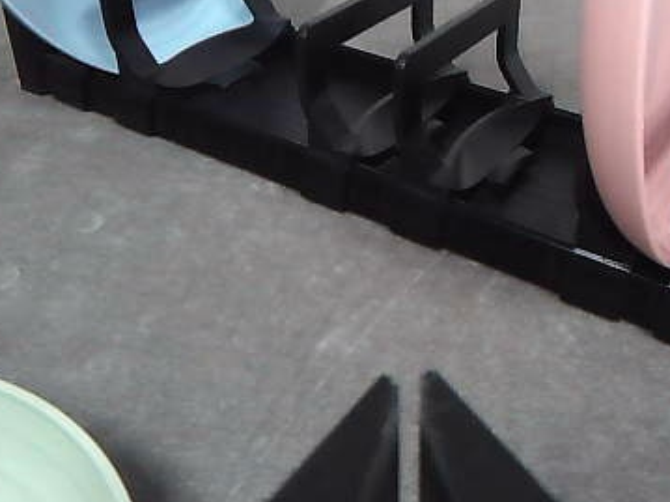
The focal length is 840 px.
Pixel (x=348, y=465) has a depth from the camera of 9.5 cm.
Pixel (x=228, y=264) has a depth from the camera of 34.2 cm.
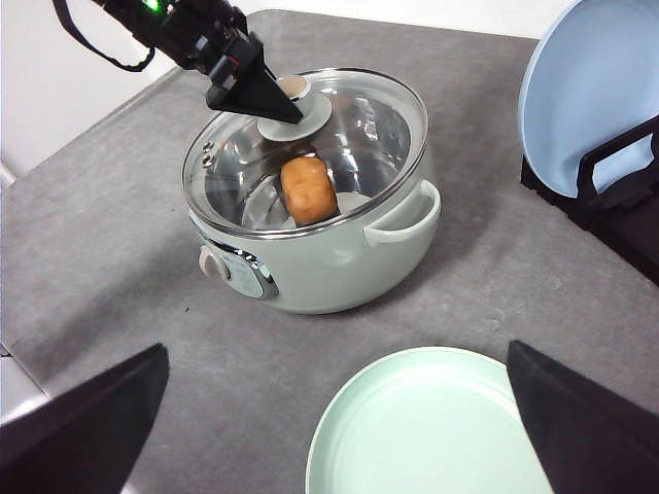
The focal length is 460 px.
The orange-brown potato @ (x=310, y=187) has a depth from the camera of 46.1 cm.
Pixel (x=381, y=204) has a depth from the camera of 37.7 cm.
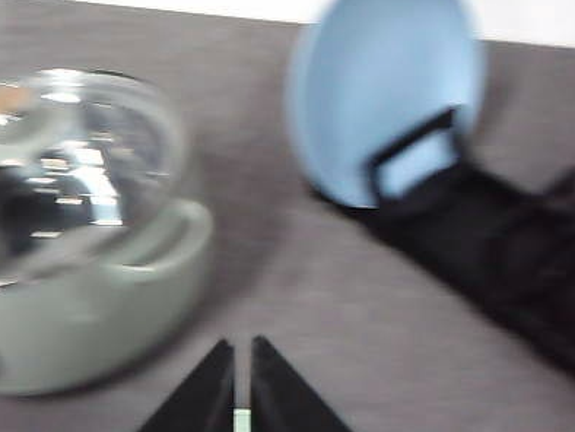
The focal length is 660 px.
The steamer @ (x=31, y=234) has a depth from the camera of 56.5 cm.
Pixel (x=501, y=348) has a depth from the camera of 48.8 cm.
